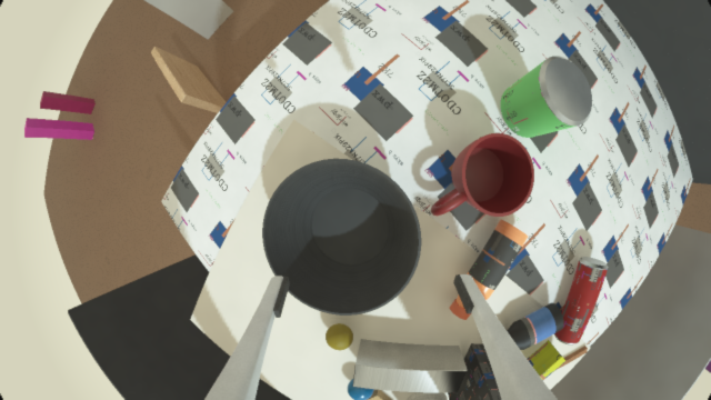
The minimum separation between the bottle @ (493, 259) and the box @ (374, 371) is 6.6 centimeters.
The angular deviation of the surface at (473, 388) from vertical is 0°.
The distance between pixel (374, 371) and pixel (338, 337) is 6.8 centimeters.
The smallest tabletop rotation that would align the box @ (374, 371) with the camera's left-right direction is 4°.
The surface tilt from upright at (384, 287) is 18°.
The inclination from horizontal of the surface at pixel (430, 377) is 1°.
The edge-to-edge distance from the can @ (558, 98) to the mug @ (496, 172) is 3.3 centimeters.
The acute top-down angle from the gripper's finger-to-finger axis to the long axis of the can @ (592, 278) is 84°.
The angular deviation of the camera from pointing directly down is 10°.
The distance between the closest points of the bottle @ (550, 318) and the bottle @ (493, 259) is 7.1 centimeters.
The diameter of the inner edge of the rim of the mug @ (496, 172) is 7.8 centimeters.
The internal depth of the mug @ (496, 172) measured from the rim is 6.4 centimeters.
